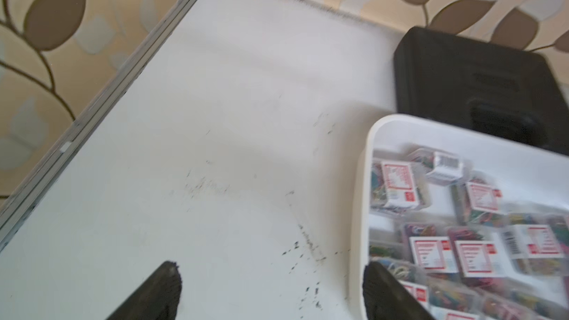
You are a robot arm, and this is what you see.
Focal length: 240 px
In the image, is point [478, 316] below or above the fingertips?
below
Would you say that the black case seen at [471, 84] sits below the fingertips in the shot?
no
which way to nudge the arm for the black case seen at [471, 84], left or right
right
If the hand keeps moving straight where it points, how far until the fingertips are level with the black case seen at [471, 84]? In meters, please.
0.276m
